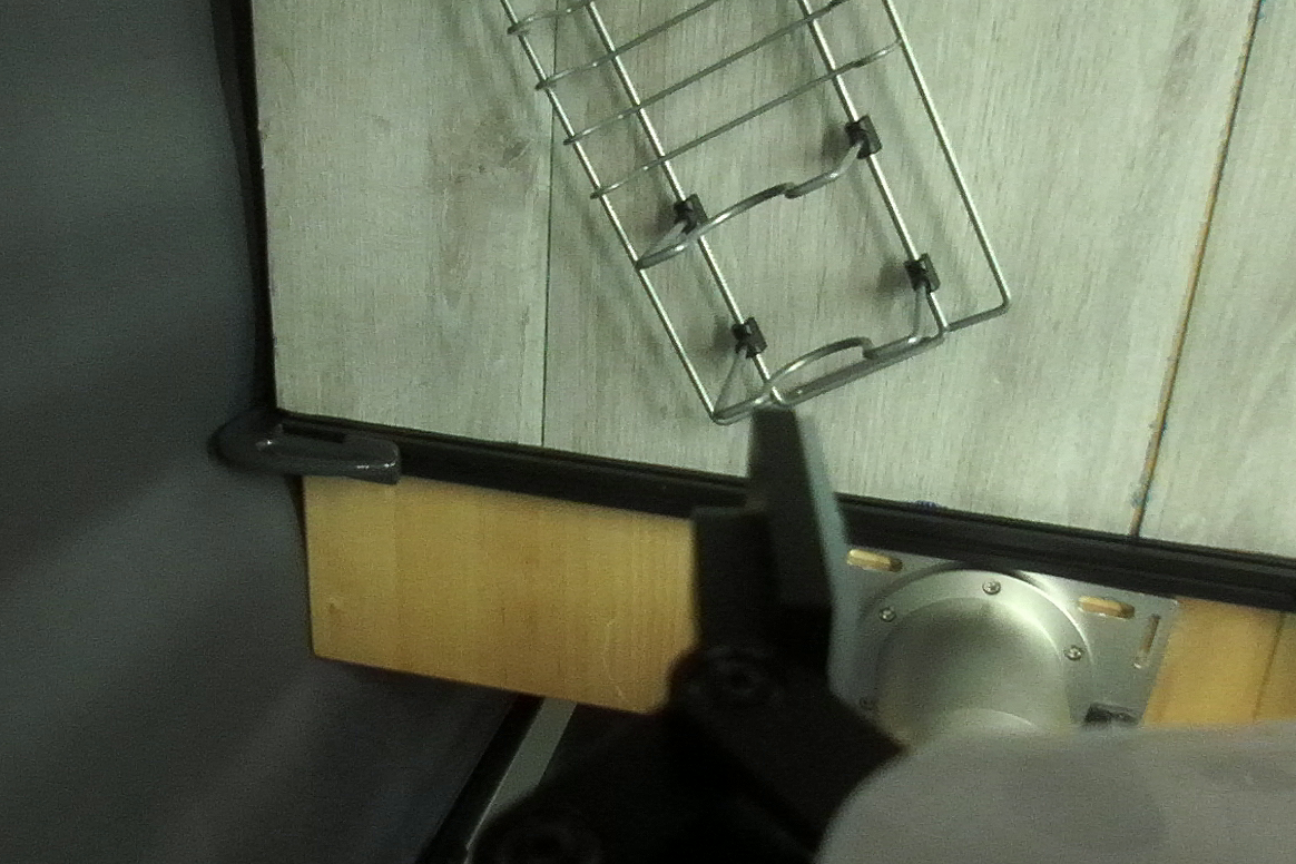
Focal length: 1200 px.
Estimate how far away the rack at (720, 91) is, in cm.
56.6
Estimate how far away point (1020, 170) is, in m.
0.553
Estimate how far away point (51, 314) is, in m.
0.514
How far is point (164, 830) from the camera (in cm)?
58.8
